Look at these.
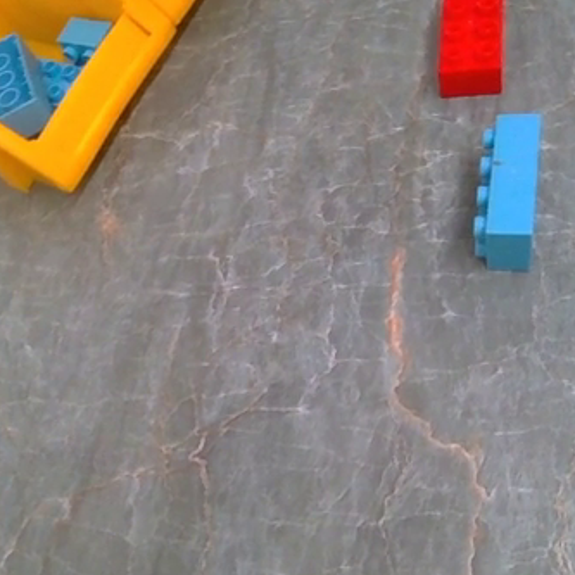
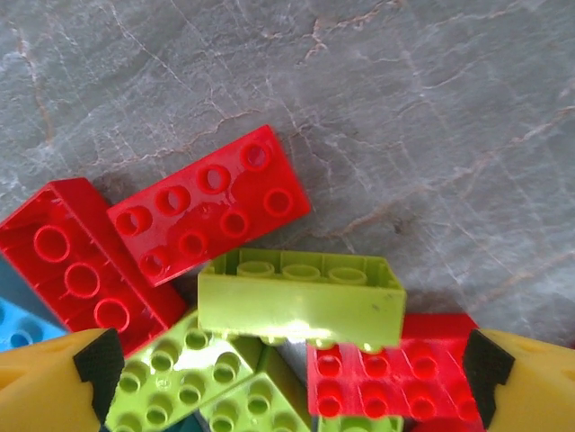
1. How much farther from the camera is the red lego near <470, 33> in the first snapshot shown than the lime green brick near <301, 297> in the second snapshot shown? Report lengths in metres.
0.240m
